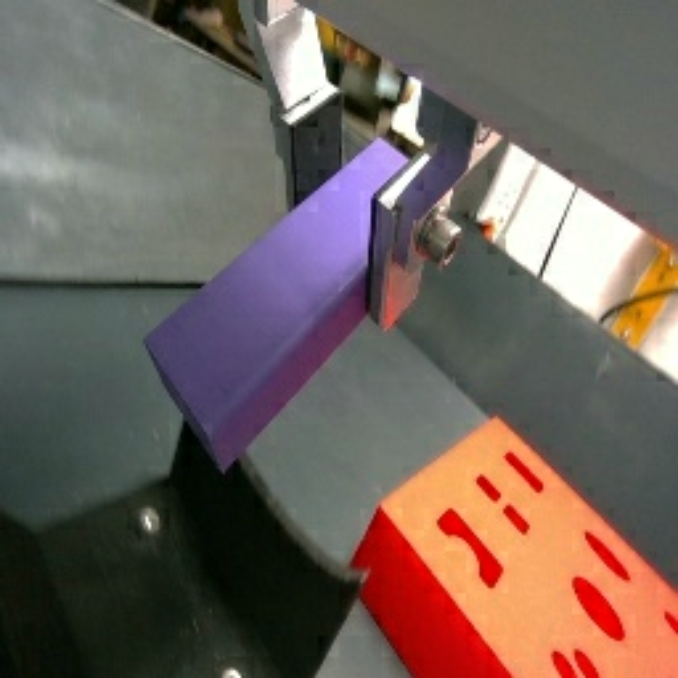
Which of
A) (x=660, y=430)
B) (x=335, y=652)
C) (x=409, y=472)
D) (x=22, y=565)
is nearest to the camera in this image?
(x=22, y=565)

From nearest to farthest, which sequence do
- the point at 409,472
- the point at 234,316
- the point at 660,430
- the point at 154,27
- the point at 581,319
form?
the point at 234,316 → the point at 409,472 → the point at 154,27 → the point at 660,430 → the point at 581,319

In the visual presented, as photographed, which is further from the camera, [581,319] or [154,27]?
[581,319]

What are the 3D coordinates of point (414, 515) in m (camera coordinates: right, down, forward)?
(0.051, 0.081, 0.253)

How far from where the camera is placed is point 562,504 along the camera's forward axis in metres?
0.36

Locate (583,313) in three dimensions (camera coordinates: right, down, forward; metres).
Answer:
(0.311, -0.023, 0.505)

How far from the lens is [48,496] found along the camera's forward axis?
212 millimetres

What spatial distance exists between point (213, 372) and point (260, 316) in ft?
0.06

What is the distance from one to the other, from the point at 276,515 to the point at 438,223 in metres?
0.13

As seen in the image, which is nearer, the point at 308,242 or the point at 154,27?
the point at 308,242

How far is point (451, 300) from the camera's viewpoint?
58.7 centimetres

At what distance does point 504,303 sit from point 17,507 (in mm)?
529

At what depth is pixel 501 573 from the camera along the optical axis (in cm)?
25.5

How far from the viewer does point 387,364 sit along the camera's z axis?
0.52 m

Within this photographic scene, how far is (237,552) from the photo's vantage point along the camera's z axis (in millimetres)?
211

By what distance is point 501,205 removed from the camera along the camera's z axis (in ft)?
2.00

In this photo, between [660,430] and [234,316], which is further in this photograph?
[660,430]

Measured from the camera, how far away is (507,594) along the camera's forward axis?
242 millimetres

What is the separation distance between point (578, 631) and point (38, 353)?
0.37 meters

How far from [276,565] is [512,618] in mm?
138

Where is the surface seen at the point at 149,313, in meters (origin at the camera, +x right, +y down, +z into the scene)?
(-0.158, -0.016, 0.359)

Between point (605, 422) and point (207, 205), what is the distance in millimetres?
491

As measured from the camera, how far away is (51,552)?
0.617 feet
